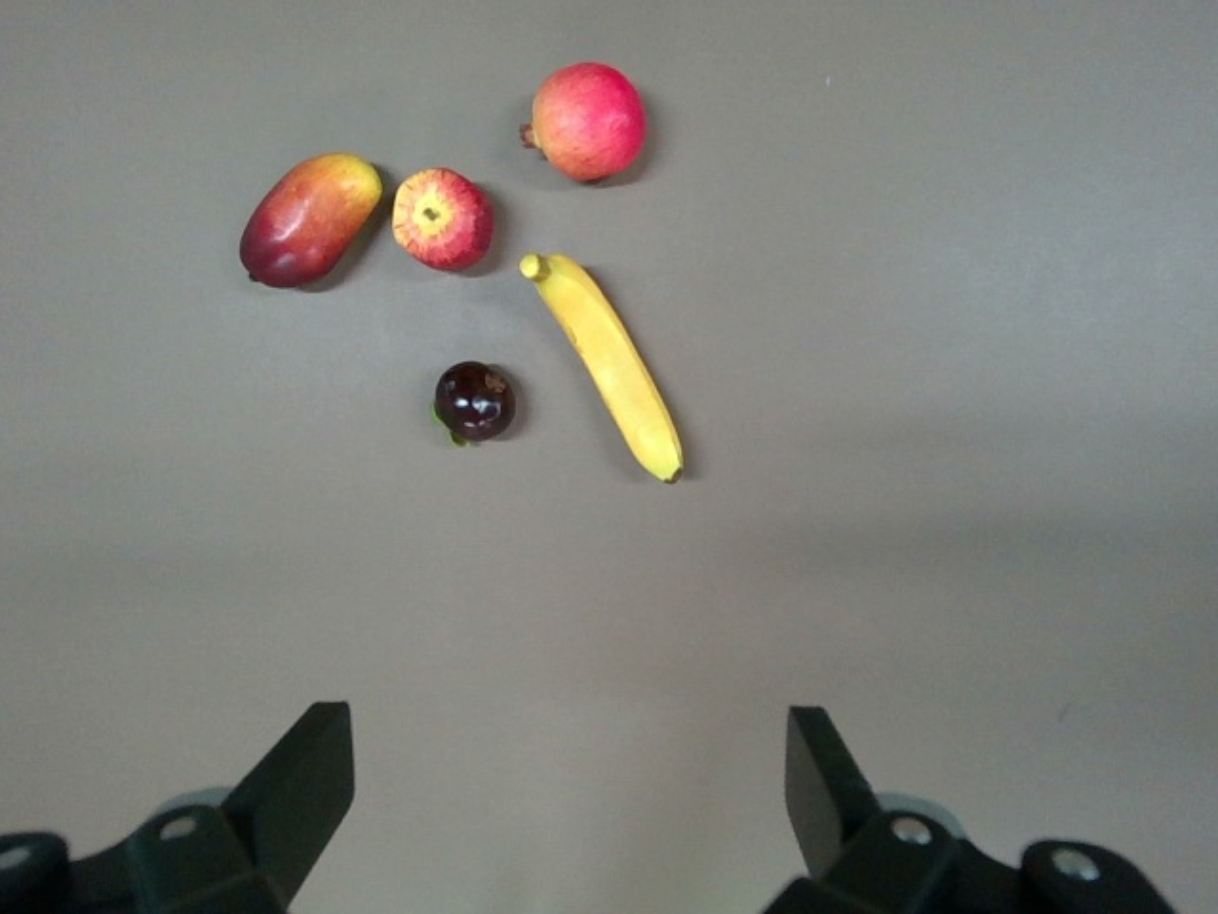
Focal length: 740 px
Query: how wide would u say the banana is
Give it in centimetres. Reply in plain English.
Result: About 4 centimeters, judging by the image.
Query: how long is the thing, the banana
Give it in centimetres. Reply in plain English.
Result: It measures roughly 18 centimeters.
Query: the apple how wide
Give it in centimetres. Reply in plain English.
Result: About 7 centimeters across.
